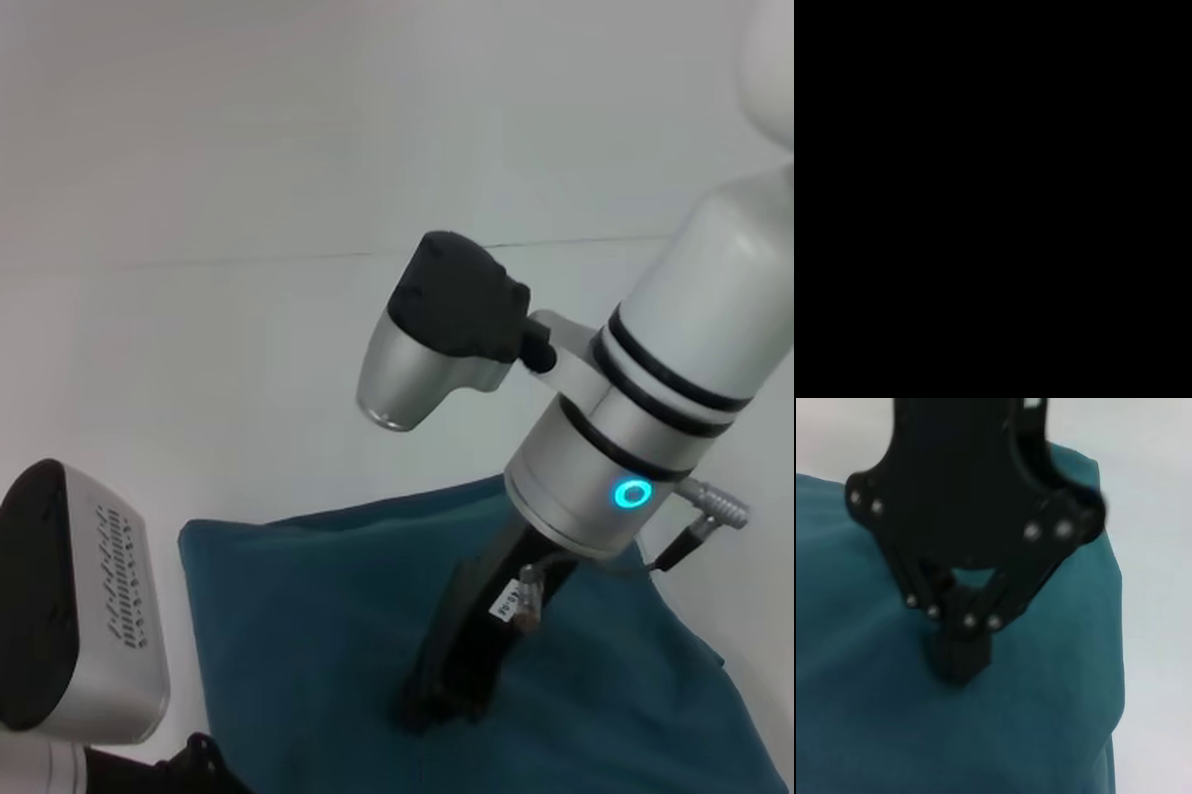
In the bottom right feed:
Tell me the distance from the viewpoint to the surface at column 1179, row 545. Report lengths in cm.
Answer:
approximately 38 cm
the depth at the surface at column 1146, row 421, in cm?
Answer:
approximately 48 cm
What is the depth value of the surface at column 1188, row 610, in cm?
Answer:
approximately 34 cm
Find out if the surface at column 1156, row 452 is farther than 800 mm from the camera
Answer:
no
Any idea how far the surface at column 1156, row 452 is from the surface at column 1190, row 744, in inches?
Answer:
approximately 11 in
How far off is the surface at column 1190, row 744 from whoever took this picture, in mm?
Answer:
approximately 279 mm
